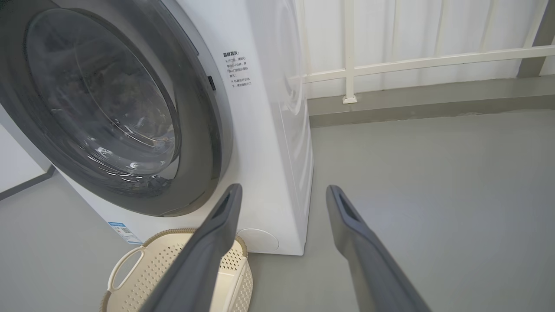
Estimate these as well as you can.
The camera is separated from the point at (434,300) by 38.0 centimetres.
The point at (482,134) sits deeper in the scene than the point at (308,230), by 19.3 centimetres.
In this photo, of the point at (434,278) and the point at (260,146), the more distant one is the point at (434,278).
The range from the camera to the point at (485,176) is 59.9 centimetres.
